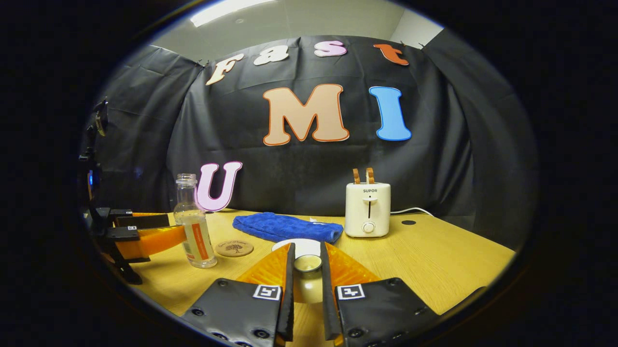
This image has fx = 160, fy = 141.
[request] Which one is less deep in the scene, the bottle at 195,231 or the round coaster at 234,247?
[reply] the bottle
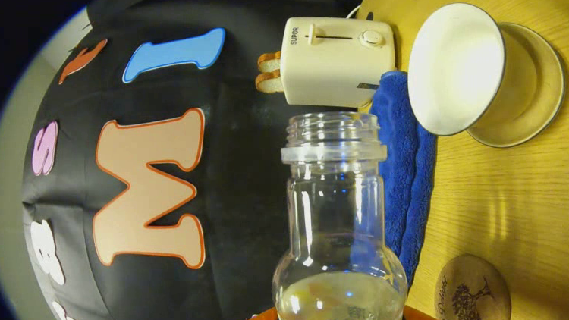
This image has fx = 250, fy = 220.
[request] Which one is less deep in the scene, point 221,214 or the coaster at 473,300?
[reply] the coaster at 473,300
